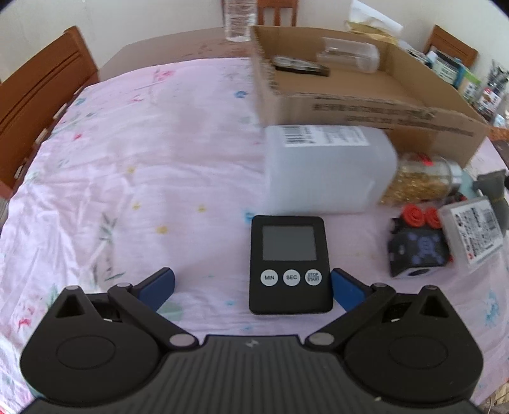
### How much is the width of the black digital timer at (289,264) in centimeters? Return JSON.
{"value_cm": 5.1}

### Please report the distance between the lens and the white plastic box at (328,169). Use centimeters. Return JSON.
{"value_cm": 13.1}

